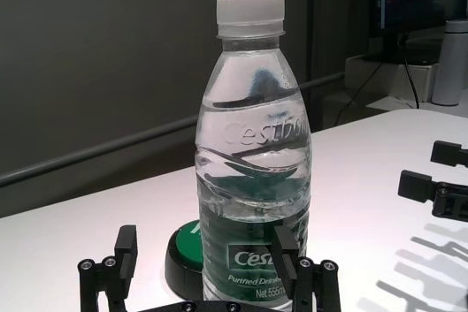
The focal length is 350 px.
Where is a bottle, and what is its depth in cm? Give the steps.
Pixel: (253, 161)
Endpoints: (195, 152), (310, 152)
Size in the image = 310 − 195 = 115 px
Actual size ≈ 6.2 cm
Depth = focal length × actual size / size in the image = 350 × 6.2 / 115 = 18.9 cm
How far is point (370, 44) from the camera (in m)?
1.223
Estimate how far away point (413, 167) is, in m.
0.451
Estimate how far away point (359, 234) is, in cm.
33.7
